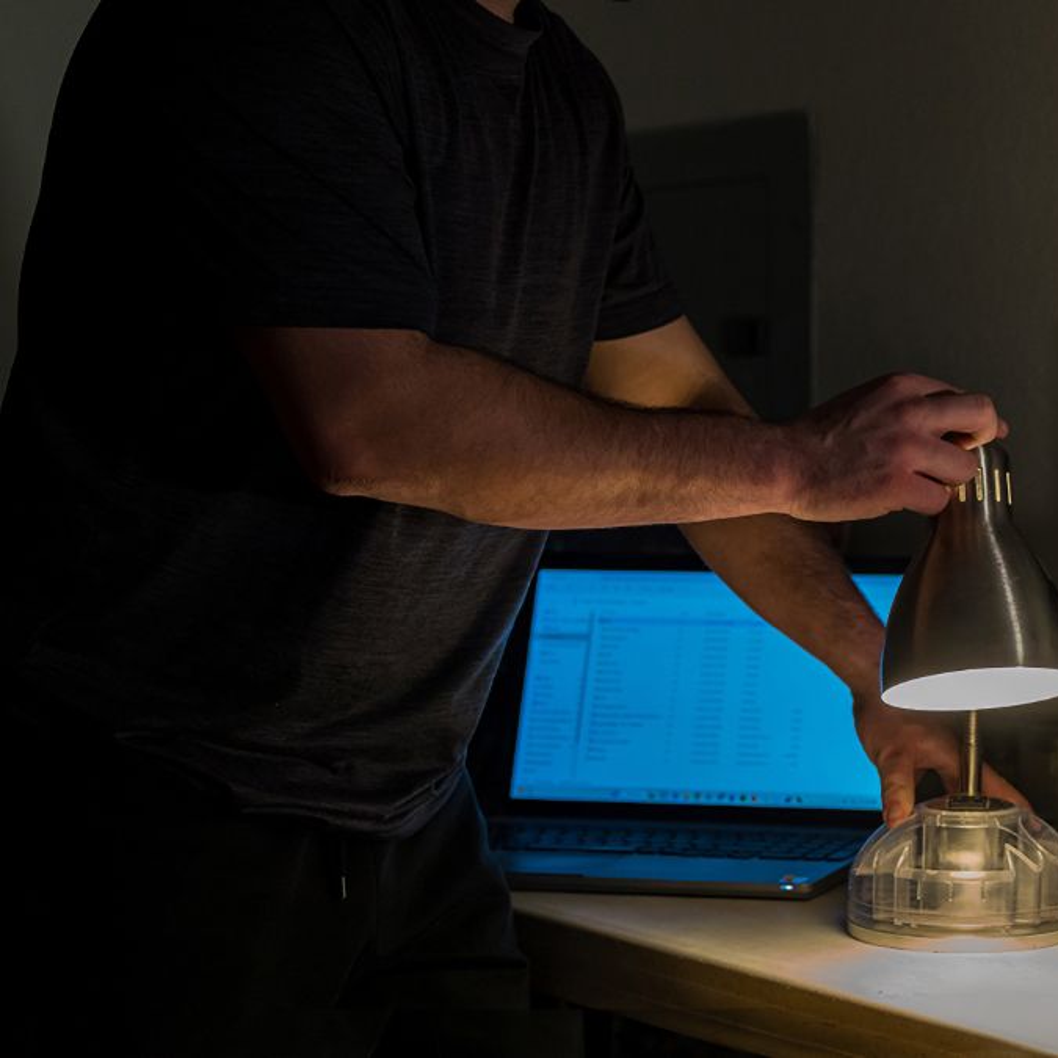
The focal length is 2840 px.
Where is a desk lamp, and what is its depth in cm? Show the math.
Position in the image: (969, 671)
Edges: (961, 949), (985, 445)
Size in pixels = sqrt((985 - 961)^2 + (949 - 445)^2) = 505 px
Real size ≈ 32.4 cm
Distance from the camera = focal length * real size / size in pixels = 2840 * 32.4 / 505 = 182.2 cm
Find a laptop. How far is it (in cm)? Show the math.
Position in the image: (668, 740)
Edges: (491, 692), (878, 801)
Size in pixels = sqrt((878 - 491)^2 + (801 - 692)^2) = 402 px
Real size ≈ 31.6 cm
Distance from the camera = focal length * real size / size in pixels = 2840 * 31.6 / 402 = 223.2 cm
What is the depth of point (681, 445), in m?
1.767
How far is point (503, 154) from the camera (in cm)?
195.8
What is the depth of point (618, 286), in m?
2.135
